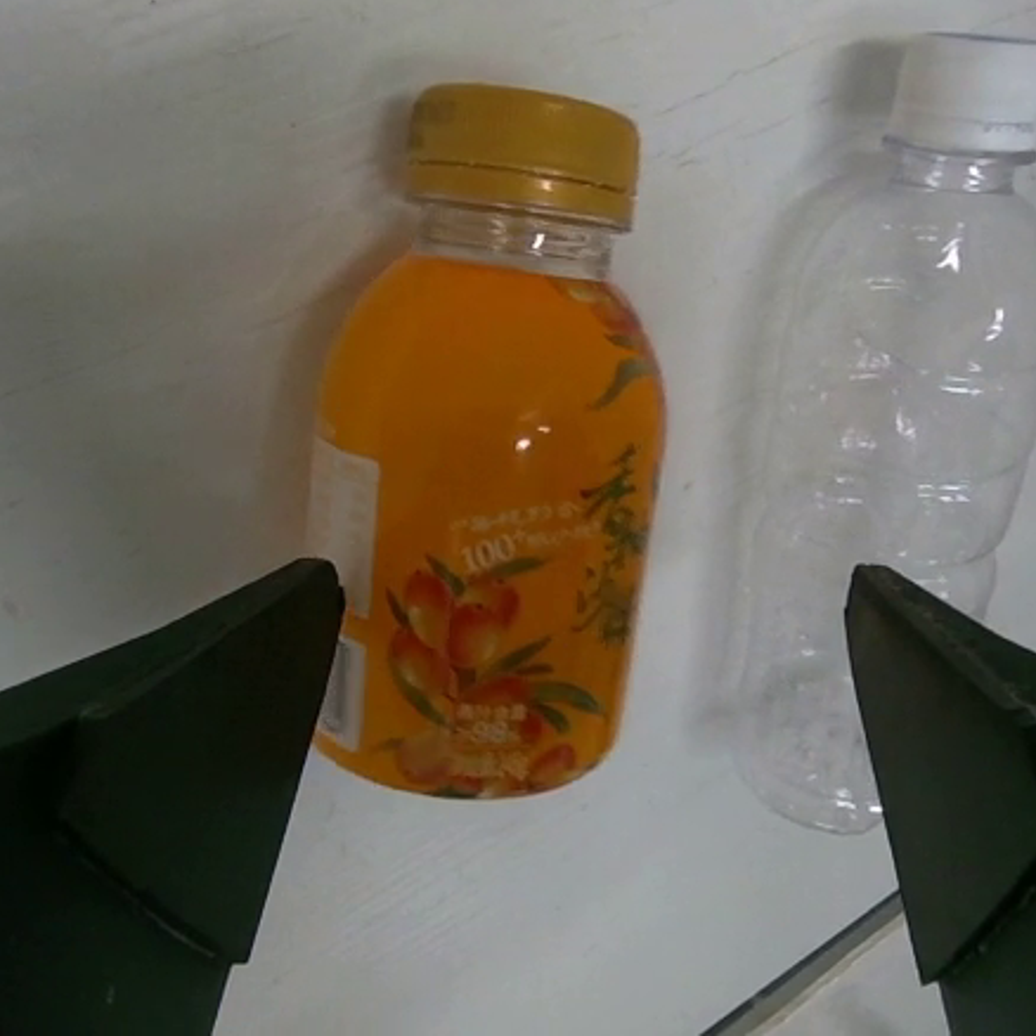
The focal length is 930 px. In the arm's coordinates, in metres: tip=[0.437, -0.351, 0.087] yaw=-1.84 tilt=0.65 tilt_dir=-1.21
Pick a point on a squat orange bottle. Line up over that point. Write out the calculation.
Squat orange bottle: at (493, 542)
Where the gripper would land: (577, 571)
Gap right in the image ≈ -0.013 m
Gap up in the image ≈ 0.008 m
Image right, in the arm's axes = (cos(yaw), sin(yaw)) = (cos(-1.84), sin(-1.84)) = (-0.266, -0.964)
Image up, in the arm's axes = (-sin(yaw), cos(yaw)) = (0.964, -0.266)
Move = gap right * image right + gap up * image up = -0.013 * (-0.266, -0.964) + 0.008 * (0.964, -0.266) = (0.011, 0.010) m
New position = tip + move = (0.437, -0.351) + (0.011, 0.010) = (0.448, -0.341) m
Length of the move = sqrt(0.011^2 + 0.010^2) = 0.015 m
Lined up before moving (within 0.02 m)? 0.015 < 0.02, so yes
